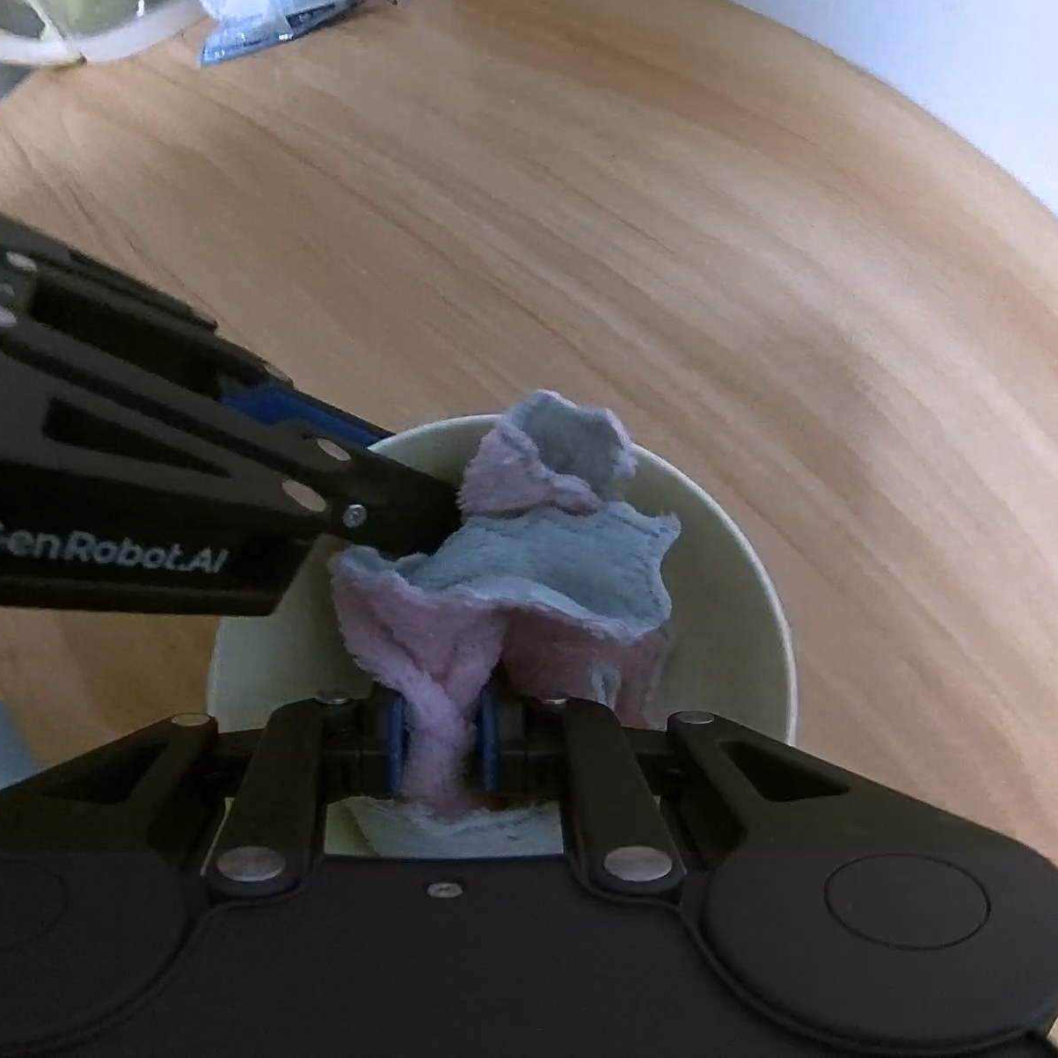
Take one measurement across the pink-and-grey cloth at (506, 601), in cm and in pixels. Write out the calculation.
Physical span ~ 6.0 cm
Opposite edges: (369, 674), (671, 514)
Span in pixels = sqrt((671 - 369)**2 + (674 - 514)**2) = 342 px
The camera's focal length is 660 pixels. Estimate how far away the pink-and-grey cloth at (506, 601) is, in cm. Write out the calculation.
Distance = focal length * physical span / span in pixels = 660 * 6.0 / 342 = 11.6 cm
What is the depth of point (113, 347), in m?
0.113
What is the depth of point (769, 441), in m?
0.190
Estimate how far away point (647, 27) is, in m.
0.256
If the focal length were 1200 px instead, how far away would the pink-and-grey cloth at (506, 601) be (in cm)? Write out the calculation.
Distance = focal length * physical span / span in pixels = 1200 * 6.0 / 342 = 21.1 cm
